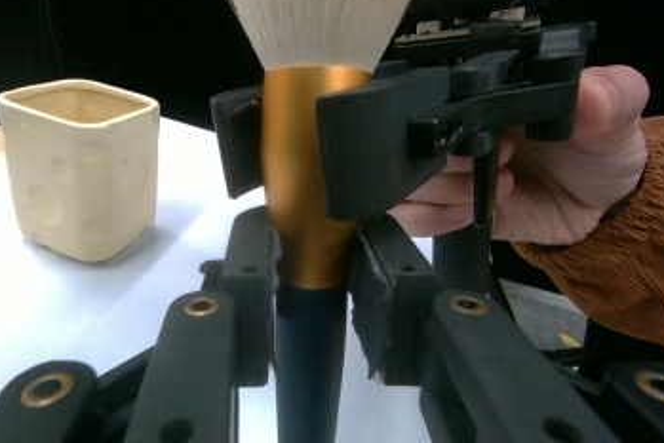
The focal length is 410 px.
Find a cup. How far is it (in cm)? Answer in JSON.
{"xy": [101, 172], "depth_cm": 26.1}
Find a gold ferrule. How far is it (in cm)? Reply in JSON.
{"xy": [314, 236], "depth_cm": 8.7}
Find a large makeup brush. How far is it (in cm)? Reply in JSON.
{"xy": [318, 29], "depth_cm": 8.1}
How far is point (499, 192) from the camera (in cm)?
15.9
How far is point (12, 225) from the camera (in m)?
0.322
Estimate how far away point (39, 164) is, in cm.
26.0
